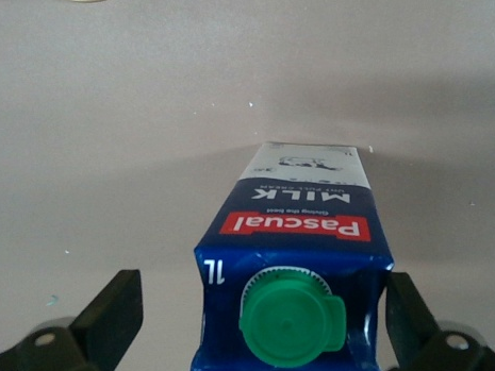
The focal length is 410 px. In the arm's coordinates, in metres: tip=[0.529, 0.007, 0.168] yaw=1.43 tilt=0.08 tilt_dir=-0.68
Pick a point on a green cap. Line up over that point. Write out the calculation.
Green cap: at (293, 321)
Going straight down, the gripper lands at: (262, 296)
Offset right in the picture ≈ 0.013 m
Offset up in the picture ≈ 0.006 m, after correcting for the viewing angle (in raw pixels, the point is below the landing spot)
Picture right, in the arm's axes = (cos(yaw), sin(yaw)) = (cos(1.43), sin(1.43)) = (0.140, 0.990)
Picture up, in the arm's axes = (-sin(yaw), cos(yaw)) = (-0.990, 0.140)
Move = offset right × picture right + offset up × picture up = 0.013 × (0.140, 0.990) + 0.006 × (-0.990, 0.140) = (-0.004, 0.014) m
Goal = tip + move = (0.529, 0.007) + (-0.004, 0.014) = (0.525, 0.021) m
Length of the move = √((-0.004)² + 0.014²) = 0.015 m
Lined up before the move (within 0.02 m)? 0.015 < 0.02, so yes
